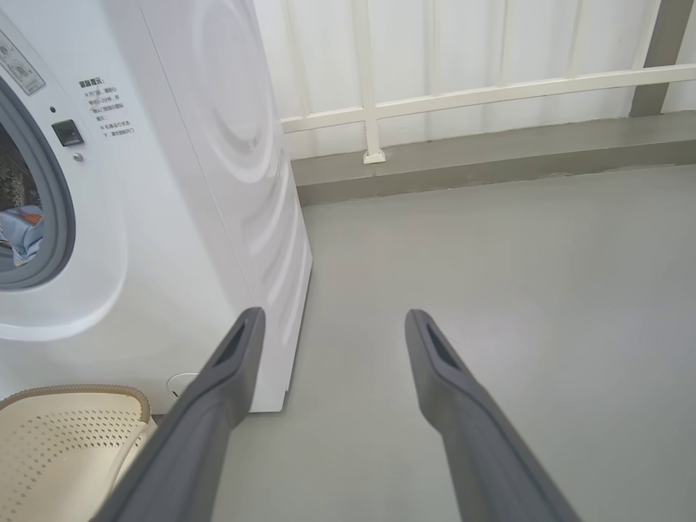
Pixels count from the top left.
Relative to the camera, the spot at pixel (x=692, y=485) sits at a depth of 34 cm.
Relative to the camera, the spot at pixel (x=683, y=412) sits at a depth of 40 cm.
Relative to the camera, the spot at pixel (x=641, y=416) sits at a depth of 40 cm.
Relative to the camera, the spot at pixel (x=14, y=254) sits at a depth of 33 cm.
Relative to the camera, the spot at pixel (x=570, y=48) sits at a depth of 75 cm.
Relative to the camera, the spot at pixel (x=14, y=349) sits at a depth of 36 cm.
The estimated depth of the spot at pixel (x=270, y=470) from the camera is 41 cm.
